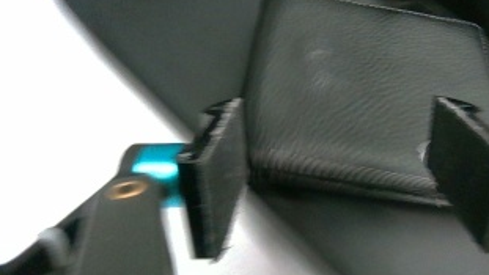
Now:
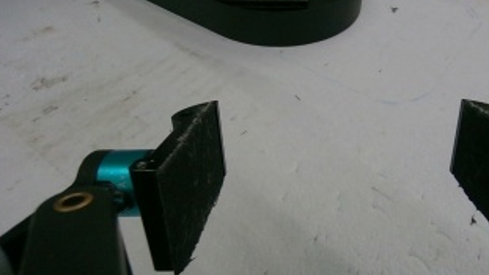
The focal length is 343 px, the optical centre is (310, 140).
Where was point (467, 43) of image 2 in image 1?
out of view
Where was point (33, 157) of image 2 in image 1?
out of view
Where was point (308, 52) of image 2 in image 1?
out of view
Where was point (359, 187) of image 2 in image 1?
out of view
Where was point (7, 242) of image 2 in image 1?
on the gripper
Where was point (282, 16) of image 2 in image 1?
out of view
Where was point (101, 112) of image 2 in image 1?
out of view
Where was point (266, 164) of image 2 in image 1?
out of view
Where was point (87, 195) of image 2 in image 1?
on the gripper
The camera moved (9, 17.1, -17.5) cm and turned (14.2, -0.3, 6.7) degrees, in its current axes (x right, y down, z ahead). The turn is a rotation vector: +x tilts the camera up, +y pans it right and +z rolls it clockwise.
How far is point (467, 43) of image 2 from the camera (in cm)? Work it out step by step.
Same point in image 1: out of view, so can't triangulate
Depth ≈ 28.3 cm
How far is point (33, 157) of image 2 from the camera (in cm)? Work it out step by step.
Same point in image 1: out of view, so can't triangulate
Depth ≈ 19.0 cm
